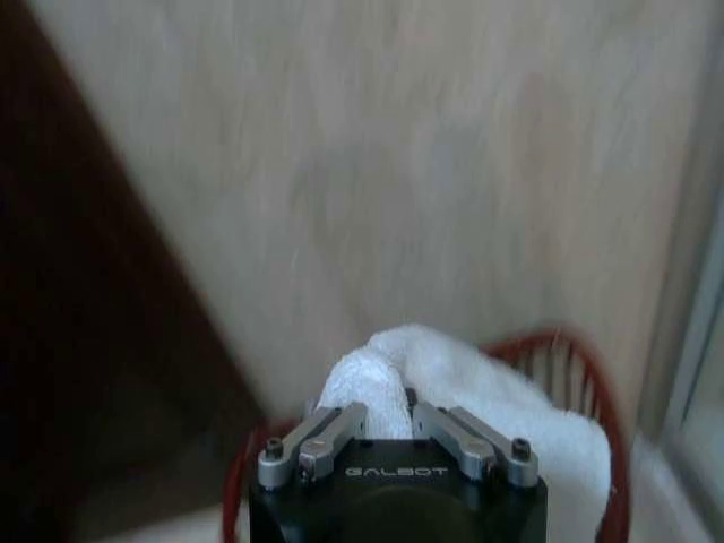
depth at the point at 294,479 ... 131 millimeters.
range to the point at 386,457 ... 141 millimeters.
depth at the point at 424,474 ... 131 millimeters.
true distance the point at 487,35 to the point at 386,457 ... 273 millimeters.
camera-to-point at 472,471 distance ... 127 millimeters.
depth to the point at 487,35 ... 301 millimeters.
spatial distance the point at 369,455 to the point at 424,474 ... 23 millimeters.
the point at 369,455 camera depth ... 143 millimeters.
